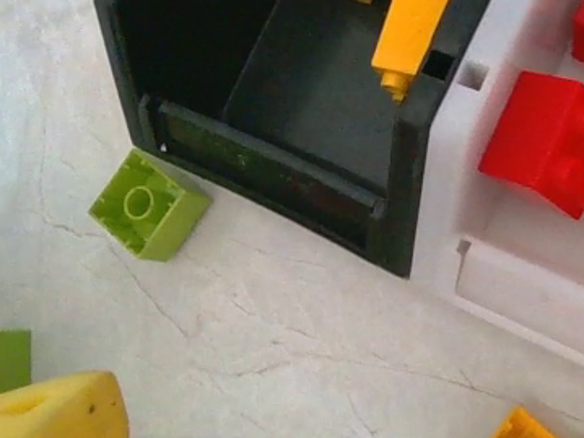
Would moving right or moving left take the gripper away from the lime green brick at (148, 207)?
right
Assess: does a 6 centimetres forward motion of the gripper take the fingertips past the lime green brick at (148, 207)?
no
